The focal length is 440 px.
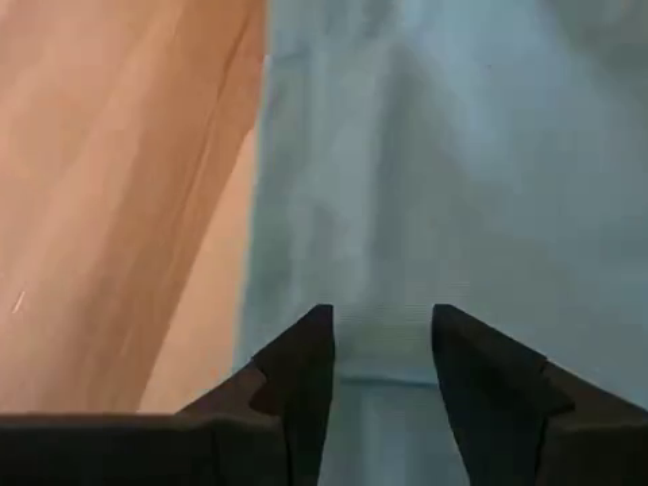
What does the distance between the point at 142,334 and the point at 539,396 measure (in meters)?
0.110

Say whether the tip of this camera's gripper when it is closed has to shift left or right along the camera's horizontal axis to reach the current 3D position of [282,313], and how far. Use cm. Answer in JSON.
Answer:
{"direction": "left", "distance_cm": 2.7}

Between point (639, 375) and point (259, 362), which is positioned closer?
point (259, 362)

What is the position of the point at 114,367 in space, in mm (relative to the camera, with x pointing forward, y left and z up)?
(128, 60, -36)

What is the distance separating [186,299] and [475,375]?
0.090m

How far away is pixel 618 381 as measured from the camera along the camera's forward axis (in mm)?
121

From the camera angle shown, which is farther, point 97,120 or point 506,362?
point 97,120

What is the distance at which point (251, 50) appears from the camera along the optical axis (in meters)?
0.163

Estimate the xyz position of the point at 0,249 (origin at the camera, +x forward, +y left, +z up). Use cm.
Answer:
(13.8, 10.0, -0.2)

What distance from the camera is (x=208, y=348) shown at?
13.0 cm

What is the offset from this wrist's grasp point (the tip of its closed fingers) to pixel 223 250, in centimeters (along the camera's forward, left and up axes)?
(3.0, 4.7, 1.8)

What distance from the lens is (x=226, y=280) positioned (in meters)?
0.136

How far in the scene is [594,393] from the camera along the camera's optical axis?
6.1 centimetres

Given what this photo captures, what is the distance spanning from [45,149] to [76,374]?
7.6cm

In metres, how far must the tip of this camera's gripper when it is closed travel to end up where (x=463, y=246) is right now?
0.042

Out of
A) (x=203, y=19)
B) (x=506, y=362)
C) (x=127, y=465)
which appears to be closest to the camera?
(x=127, y=465)

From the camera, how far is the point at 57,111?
0.155 m

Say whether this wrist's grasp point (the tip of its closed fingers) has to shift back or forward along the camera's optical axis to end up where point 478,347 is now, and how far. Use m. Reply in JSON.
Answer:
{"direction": "back", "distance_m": 0.030}

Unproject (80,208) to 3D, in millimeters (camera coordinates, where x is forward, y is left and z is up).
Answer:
(143, 78, 11)

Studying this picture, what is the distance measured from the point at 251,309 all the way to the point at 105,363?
0.044m

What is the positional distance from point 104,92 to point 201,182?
0.168ft

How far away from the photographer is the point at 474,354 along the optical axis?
0.256 feet

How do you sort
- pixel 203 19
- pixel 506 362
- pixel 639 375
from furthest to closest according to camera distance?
1. pixel 203 19
2. pixel 639 375
3. pixel 506 362

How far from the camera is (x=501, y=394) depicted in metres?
0.068

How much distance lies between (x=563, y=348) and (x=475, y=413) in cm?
6.2

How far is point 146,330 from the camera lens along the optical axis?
0.131 m

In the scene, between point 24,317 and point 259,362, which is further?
point 24,317
